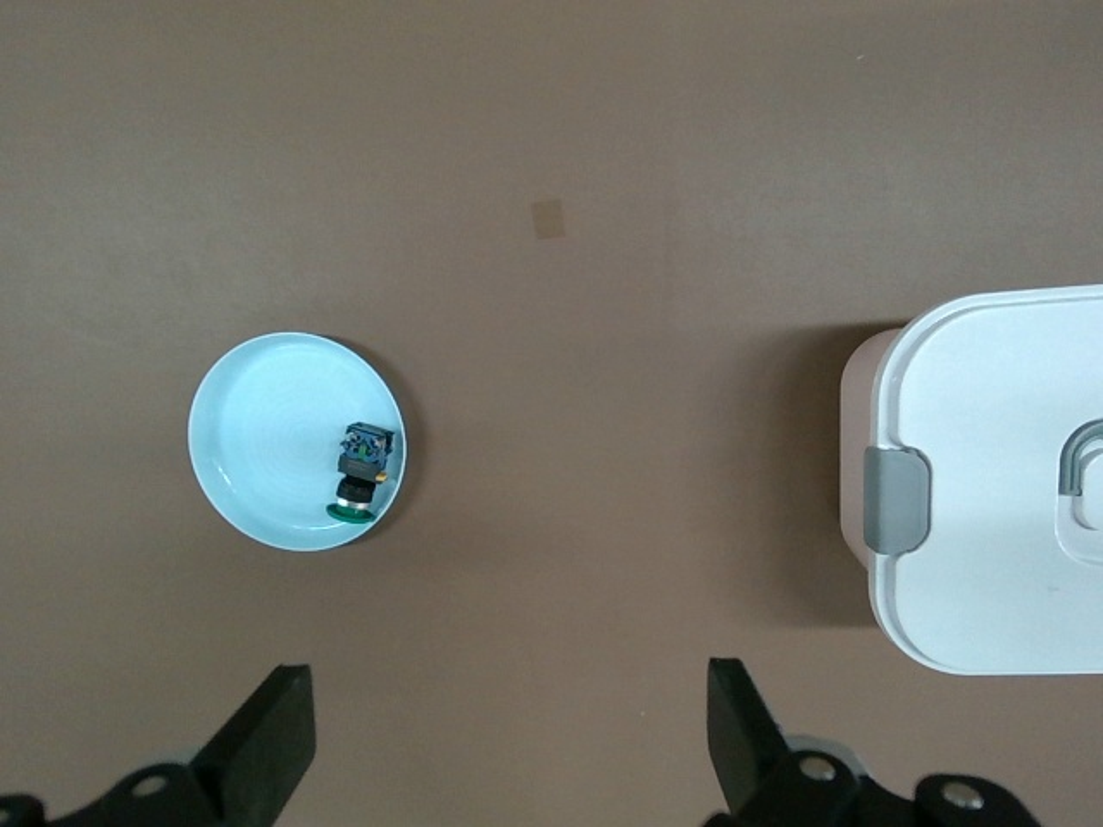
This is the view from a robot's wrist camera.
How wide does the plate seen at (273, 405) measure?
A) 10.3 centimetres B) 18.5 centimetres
B) 18.5 centimetres
